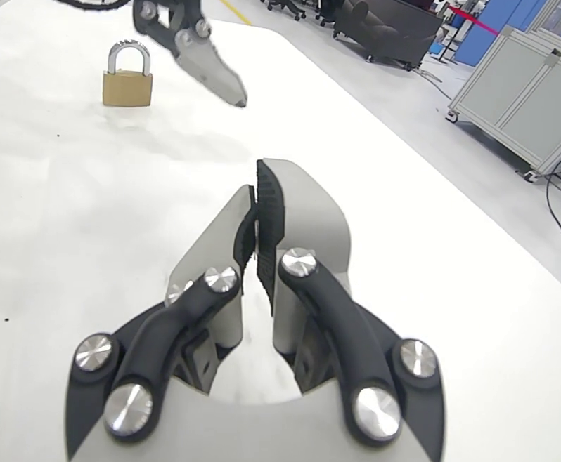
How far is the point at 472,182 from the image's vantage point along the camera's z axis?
227.4cm

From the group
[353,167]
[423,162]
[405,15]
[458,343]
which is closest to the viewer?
[458,343]

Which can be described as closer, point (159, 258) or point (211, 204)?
point (159, 258)

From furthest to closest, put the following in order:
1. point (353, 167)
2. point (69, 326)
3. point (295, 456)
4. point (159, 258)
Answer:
point (353, 167) > point (159, 258) > point (69, 326) > point (295, 456)

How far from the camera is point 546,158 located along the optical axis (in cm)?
261.3

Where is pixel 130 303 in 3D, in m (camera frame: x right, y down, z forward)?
(-0.080, 0.040, 0.177)

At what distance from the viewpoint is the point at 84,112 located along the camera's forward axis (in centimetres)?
27.5

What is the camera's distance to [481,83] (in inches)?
112.90

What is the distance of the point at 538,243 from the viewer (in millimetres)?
2005

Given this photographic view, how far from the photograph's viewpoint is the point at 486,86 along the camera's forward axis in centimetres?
283.0

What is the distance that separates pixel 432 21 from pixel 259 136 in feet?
14.437

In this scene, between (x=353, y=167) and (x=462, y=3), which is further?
(x=462, y=3)

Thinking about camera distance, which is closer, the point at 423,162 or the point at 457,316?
the point at 457,316

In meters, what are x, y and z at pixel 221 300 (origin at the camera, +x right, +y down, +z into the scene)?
(-0.014, 0.017, 0.084)

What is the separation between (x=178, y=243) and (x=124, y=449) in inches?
6.49

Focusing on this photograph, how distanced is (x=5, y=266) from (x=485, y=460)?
0.278m

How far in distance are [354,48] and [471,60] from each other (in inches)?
151.70

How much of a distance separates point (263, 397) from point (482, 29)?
787.3cm

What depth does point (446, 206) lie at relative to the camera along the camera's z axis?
38.3cm

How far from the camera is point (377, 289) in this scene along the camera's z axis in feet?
0.824

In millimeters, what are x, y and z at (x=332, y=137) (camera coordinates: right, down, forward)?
(64, -113, 404)

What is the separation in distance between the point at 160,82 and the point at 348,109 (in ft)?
0.889

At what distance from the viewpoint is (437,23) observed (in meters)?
3.734
